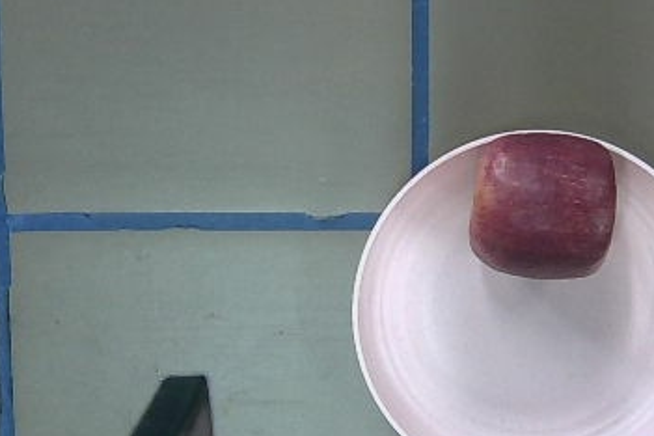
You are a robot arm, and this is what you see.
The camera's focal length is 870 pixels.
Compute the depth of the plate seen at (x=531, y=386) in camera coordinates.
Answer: 19.1 inches
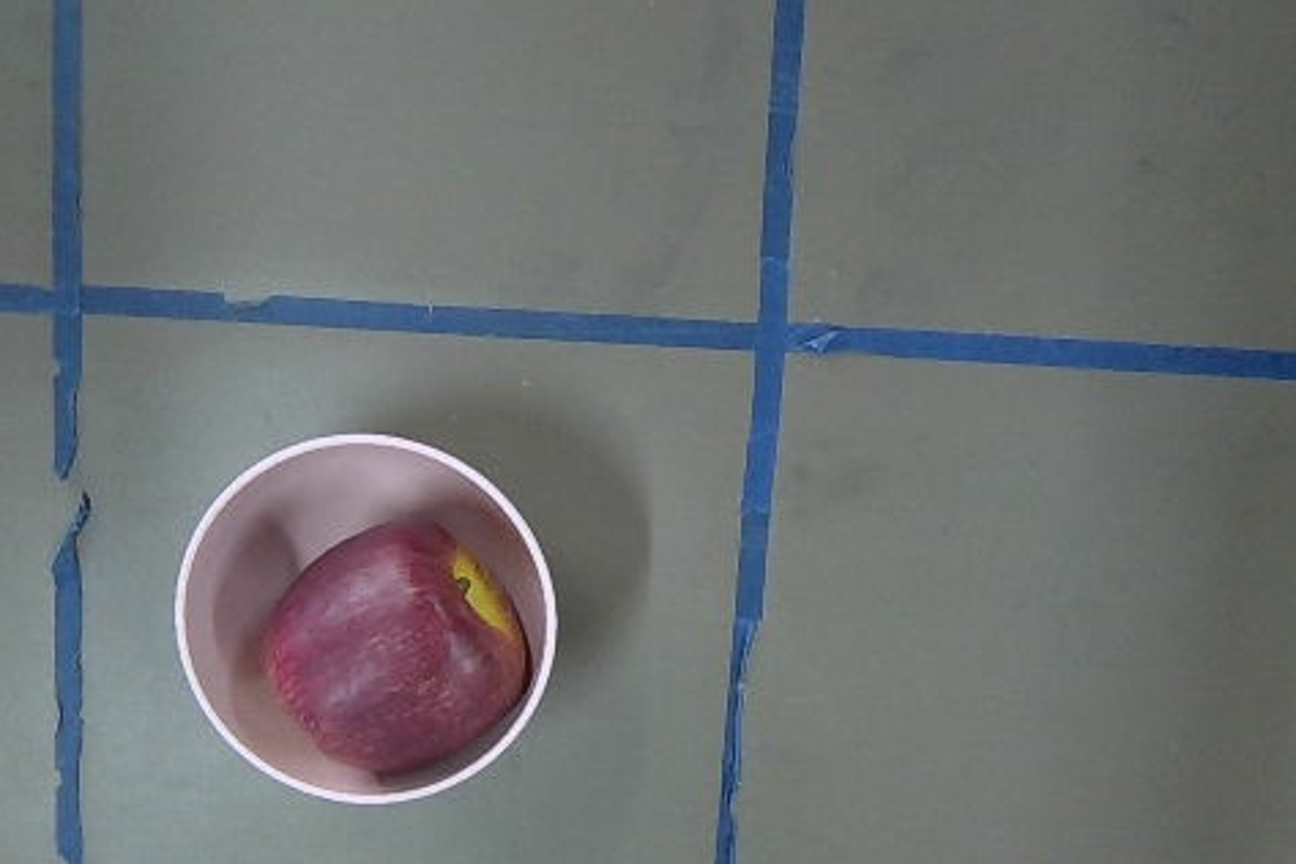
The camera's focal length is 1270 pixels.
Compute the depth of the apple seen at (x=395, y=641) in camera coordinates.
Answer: 15.2 inches
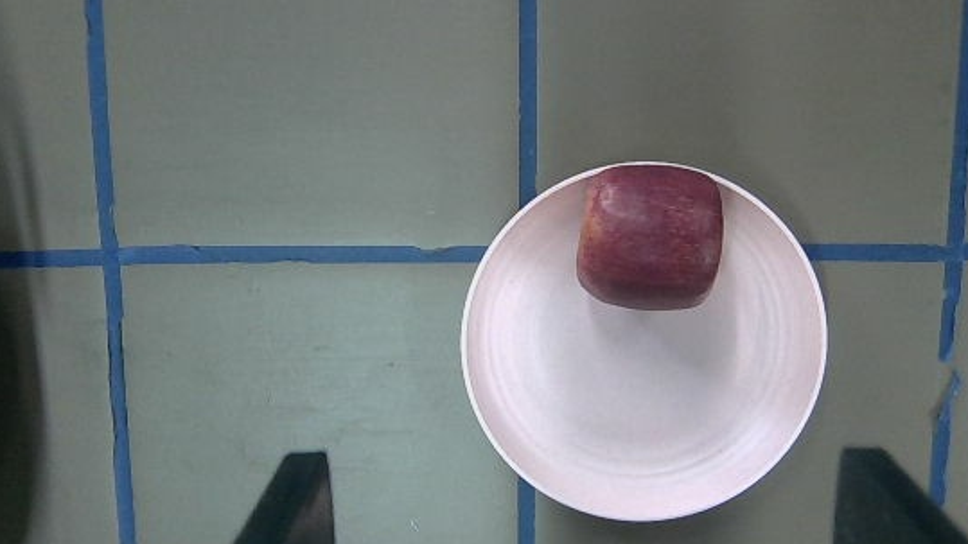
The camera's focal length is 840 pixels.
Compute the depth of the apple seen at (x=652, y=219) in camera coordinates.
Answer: 15.3 inches
